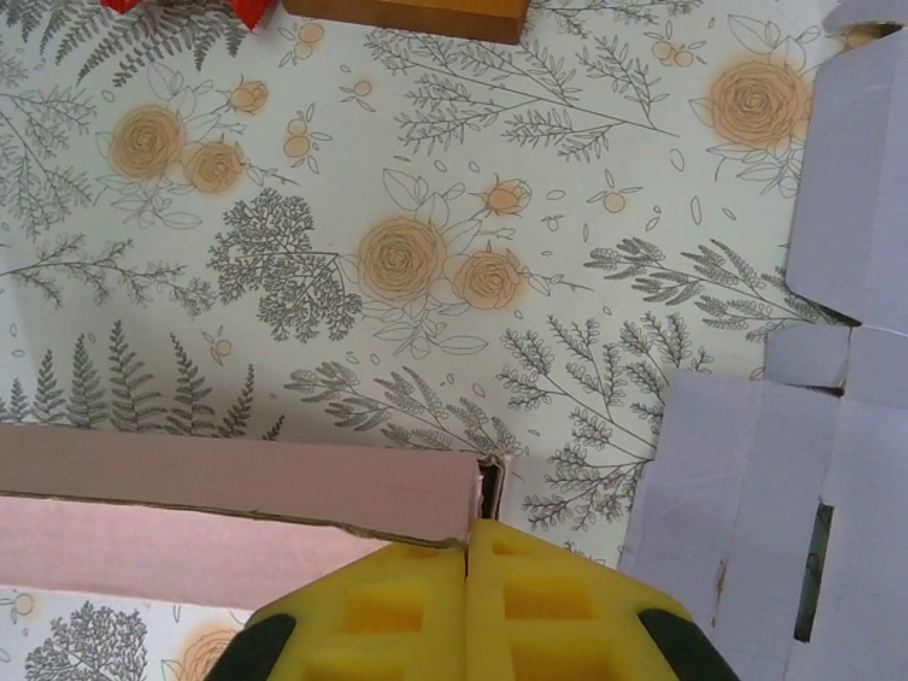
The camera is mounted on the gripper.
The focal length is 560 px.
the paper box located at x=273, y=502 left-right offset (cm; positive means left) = 3.6
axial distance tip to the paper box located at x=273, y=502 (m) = 0.012
